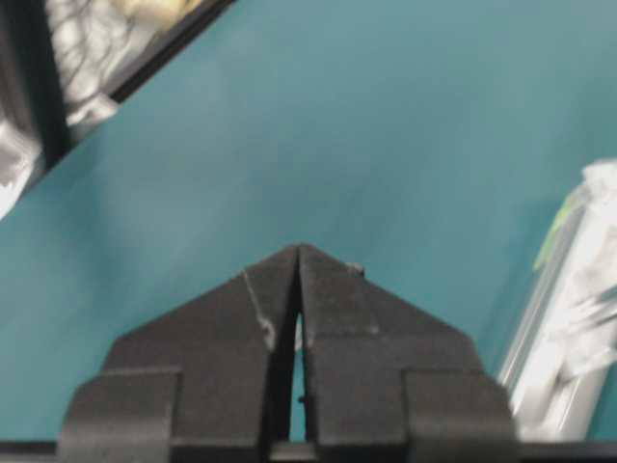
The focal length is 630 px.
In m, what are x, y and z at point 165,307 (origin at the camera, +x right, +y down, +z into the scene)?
(-0.056, 0.027, 0.253)

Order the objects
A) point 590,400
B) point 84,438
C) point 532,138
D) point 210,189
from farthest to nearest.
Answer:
point 532,138 > point 210,189 > point 590,400 > point 84,438

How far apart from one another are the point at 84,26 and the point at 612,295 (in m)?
0.257

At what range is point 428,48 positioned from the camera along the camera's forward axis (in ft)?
1.106

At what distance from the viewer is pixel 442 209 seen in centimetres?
29.2

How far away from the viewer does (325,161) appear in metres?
0.292

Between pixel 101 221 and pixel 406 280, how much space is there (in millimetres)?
133

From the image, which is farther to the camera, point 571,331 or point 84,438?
point 571,331

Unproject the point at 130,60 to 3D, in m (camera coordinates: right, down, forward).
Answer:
(-0.085, -0.088, 0.305)

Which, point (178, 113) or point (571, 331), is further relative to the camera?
point (178, 113)

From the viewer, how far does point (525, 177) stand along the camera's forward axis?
1.020 feet

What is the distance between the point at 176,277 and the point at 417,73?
167mm

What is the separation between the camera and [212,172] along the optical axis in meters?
0.279

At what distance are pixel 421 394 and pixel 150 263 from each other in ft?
0.664

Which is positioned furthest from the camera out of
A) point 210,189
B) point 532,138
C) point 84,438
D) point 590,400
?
point 532,138

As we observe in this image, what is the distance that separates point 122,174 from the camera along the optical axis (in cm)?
27.4

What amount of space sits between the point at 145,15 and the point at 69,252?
0.422 ft

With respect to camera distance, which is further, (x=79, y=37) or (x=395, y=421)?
(x=79, y=37)

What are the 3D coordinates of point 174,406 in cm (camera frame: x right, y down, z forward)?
(-1.4, 1.8, 7.0)

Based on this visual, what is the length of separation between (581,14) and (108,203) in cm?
29.7

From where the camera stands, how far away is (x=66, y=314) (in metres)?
0.247

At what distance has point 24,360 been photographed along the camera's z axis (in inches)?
9.36

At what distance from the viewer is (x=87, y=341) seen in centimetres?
24.4
